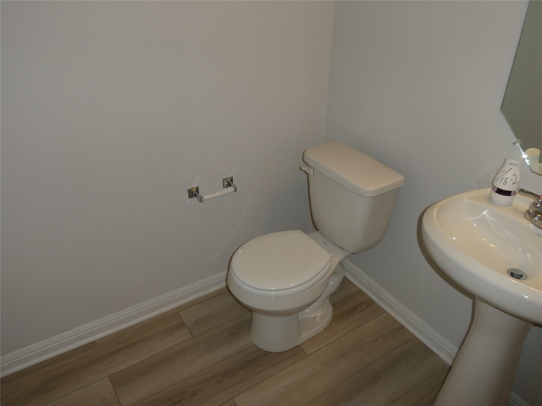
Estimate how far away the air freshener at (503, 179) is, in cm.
134.0
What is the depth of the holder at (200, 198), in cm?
193.3
